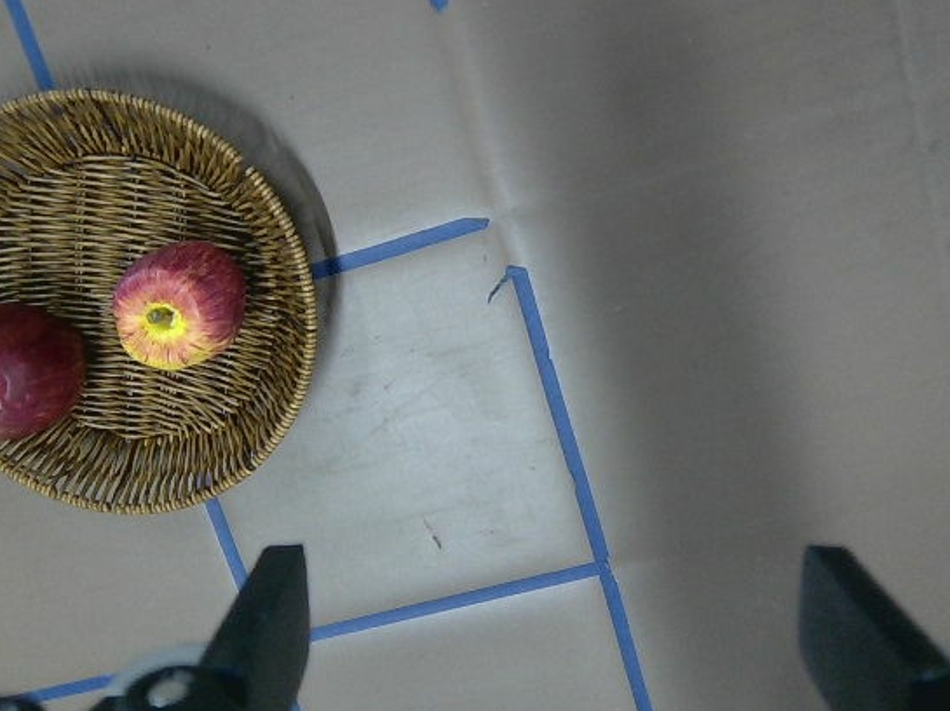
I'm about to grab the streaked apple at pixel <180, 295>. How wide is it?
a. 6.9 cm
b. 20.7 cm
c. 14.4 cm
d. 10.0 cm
a.
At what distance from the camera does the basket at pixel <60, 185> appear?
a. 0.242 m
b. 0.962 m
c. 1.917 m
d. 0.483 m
d.
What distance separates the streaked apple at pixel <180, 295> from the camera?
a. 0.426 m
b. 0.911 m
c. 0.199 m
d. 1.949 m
a.
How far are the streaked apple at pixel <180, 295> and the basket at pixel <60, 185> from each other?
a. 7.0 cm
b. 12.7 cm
b.
